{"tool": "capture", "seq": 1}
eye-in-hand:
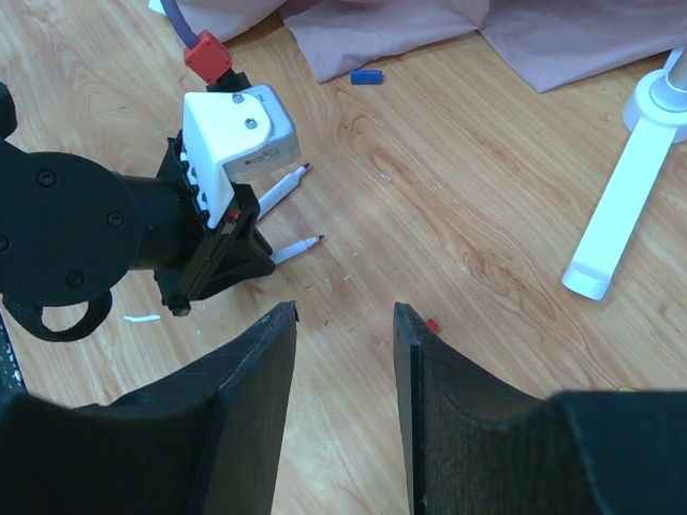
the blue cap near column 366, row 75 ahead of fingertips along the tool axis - 0.336 metres
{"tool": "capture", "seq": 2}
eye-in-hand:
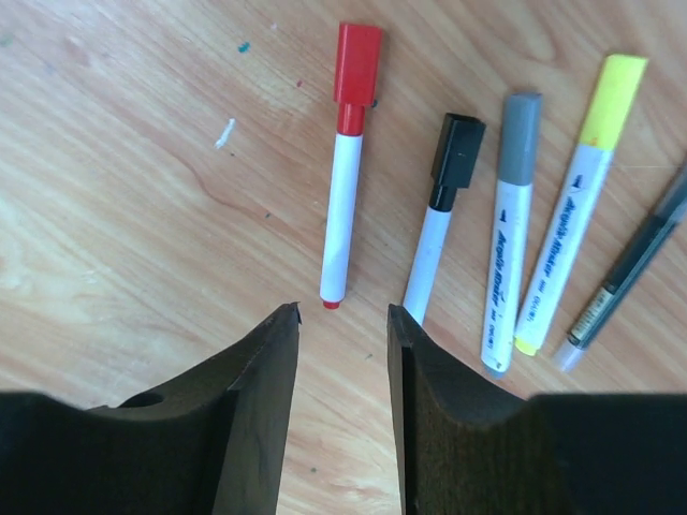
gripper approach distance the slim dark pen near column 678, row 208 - 0.046 metres
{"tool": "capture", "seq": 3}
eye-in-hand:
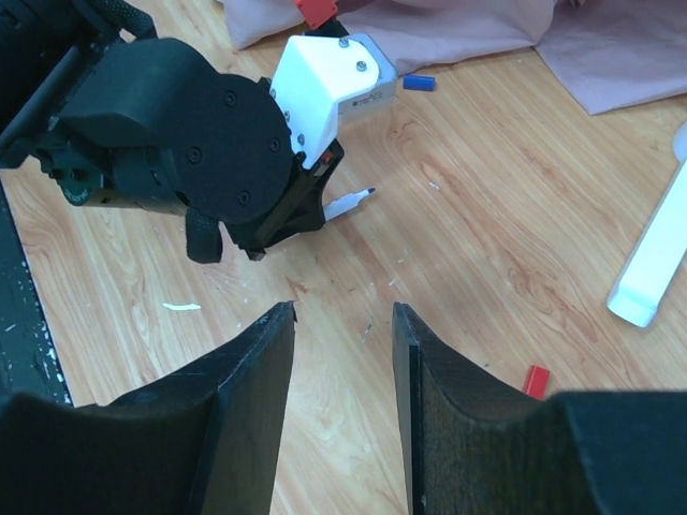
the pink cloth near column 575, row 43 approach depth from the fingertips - 0.364 metres
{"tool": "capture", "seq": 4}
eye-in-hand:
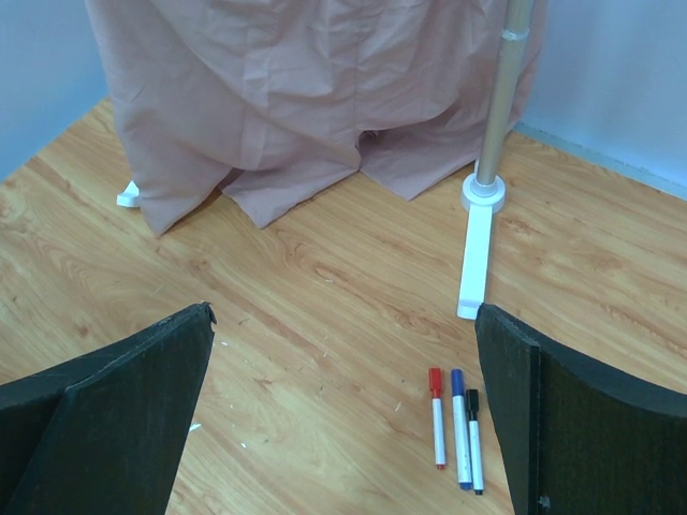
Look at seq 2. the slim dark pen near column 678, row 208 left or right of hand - right
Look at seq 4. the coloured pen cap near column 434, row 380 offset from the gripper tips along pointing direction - 0.145 metres
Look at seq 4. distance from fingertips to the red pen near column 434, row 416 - 0.390 metres
